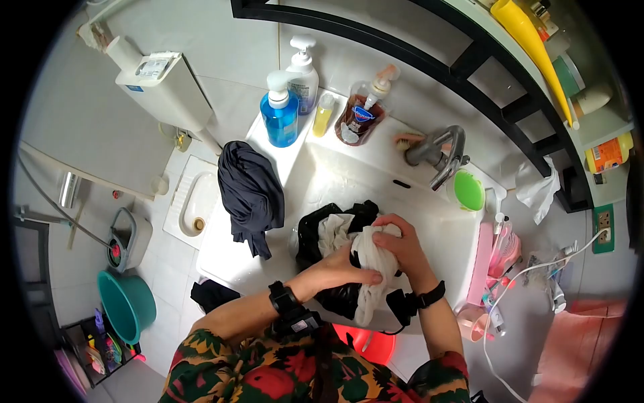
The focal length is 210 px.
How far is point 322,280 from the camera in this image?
0.288 m

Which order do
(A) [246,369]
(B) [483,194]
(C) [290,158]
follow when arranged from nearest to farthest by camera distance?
(A) [246,369]
(C) [290,158]
(B) [483,194]

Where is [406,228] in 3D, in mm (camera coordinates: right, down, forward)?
(132, 48, 334)

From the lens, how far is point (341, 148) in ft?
1.560

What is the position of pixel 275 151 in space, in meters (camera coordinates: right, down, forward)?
(-0.118, -0.107, 0.431)

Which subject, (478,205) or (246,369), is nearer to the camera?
(246,369)

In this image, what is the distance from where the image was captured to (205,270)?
0.362 metres

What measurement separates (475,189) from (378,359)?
0.860 meters

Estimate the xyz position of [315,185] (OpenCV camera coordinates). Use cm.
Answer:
(-3.8, -4.1, 57.1)

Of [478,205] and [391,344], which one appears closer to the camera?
[478,205]

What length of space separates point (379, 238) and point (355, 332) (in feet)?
3.014

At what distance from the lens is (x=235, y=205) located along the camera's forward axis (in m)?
0.343

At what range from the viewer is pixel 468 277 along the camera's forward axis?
1.545 ft

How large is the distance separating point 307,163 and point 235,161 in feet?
0.622

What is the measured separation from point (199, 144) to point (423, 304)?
156.5 cm

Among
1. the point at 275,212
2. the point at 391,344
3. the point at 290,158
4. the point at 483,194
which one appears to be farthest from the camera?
the point at 391,344

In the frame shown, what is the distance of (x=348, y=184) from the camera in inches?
23.17

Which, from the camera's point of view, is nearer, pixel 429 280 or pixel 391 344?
pixel 429 280

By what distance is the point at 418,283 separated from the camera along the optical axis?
31.1cm

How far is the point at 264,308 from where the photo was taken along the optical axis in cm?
26.2

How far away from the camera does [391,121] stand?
1.504ft

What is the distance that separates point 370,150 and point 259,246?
1.081ft

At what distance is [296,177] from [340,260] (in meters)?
0.241
